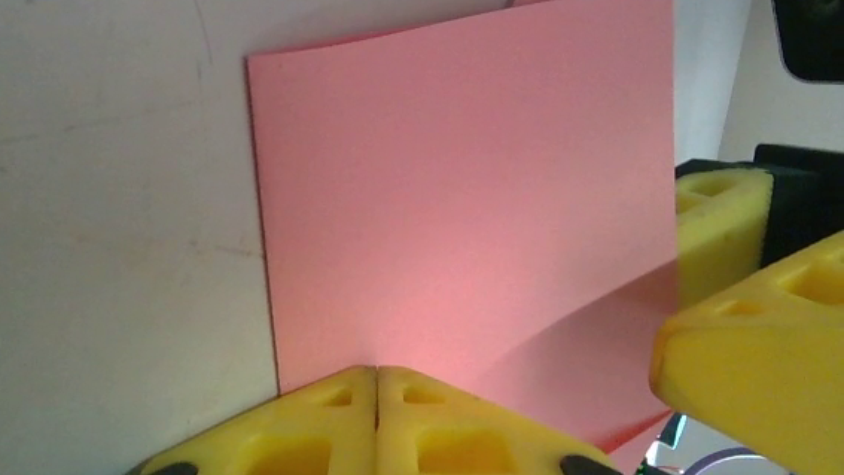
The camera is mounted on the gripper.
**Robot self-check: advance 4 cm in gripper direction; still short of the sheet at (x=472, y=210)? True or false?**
False.

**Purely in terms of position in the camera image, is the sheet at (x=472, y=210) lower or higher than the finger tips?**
Higher.

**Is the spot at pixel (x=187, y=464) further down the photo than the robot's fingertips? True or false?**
True.

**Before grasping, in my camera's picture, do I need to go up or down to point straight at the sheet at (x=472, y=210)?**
Up.

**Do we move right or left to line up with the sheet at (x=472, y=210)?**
Right.

